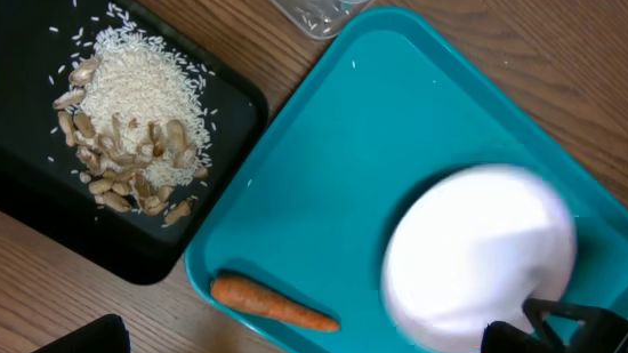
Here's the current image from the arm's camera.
**What's the actual width across the white bowl seen at x=481, y=250?**
192mm

**Camera-to-white bowl seen at x=481, y=250 range?**
355mm

**Say how far the white bowl seen at x=481, y=250 is from the teal tray seen at x=394, y=117.**
154mm

**Range to the black tray seen at x=1, y=50?**
282mm

